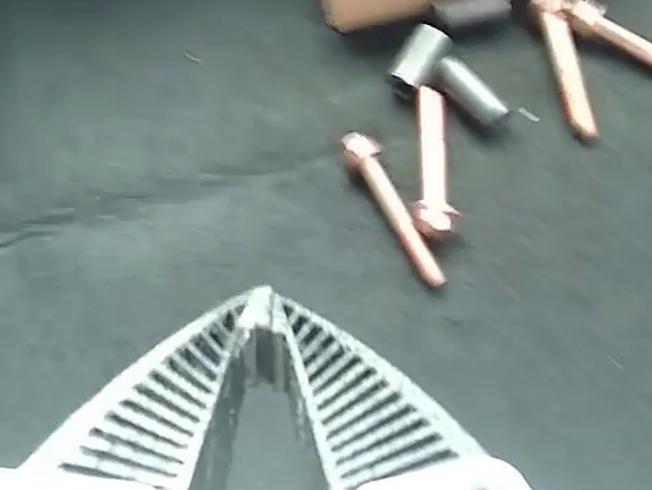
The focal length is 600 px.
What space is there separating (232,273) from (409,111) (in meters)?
0.12

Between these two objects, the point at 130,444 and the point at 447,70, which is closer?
the point at 130,444

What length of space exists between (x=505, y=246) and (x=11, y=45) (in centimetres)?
27.0

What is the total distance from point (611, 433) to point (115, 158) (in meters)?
0.25

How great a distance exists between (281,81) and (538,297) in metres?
0.16

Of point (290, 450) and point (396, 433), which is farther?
point (290, 450)

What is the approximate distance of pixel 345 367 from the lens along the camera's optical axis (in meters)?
0.11

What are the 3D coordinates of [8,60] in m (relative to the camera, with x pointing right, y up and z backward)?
(-0.165, 0.096, -0.307)

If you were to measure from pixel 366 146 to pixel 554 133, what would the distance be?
0.09 meters

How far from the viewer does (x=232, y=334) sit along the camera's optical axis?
11.7cm

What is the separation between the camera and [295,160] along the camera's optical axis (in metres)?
0.29

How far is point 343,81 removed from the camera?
30.1 cm

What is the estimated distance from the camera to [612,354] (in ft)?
0.86

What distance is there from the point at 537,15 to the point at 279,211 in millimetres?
164

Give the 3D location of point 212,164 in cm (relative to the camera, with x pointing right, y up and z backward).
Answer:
(-5.5, 3.9, -28.8)

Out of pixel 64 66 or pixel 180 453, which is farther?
pixel 64 66

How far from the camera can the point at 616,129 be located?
0.29m

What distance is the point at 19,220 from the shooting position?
0.28 meters

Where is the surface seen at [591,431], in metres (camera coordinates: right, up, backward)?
(0.108, -0.075, -0.252)

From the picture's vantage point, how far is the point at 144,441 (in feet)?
0.29

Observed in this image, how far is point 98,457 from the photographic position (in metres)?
0.08
